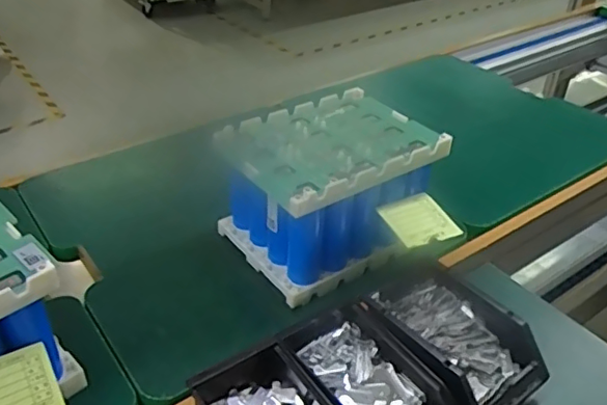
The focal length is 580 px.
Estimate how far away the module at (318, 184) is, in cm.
75.4
